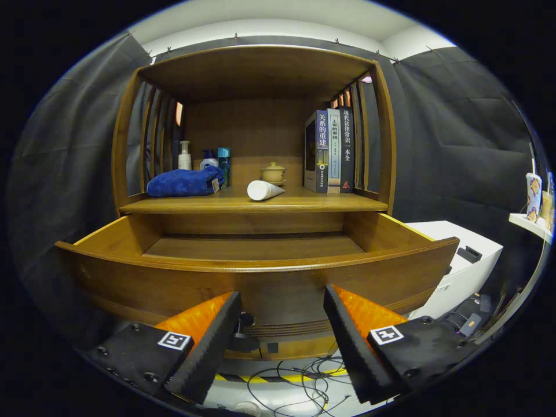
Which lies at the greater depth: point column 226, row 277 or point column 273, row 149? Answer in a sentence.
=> My answer is point column 273, row 149.
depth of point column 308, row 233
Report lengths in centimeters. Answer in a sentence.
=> It's about 49.4 centimeters away.
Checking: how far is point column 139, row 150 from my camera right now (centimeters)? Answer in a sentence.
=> It's about 92.0 centimeters away.
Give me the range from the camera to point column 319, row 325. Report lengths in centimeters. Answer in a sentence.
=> Point column 319, row 325 sits about 14.9 centimeters away.
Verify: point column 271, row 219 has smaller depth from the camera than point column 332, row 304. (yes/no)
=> no
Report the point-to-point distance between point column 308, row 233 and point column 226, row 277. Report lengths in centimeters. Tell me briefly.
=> About 38.2 centimeters.
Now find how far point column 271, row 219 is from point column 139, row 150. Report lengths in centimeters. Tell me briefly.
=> About 108.0 centimeters.
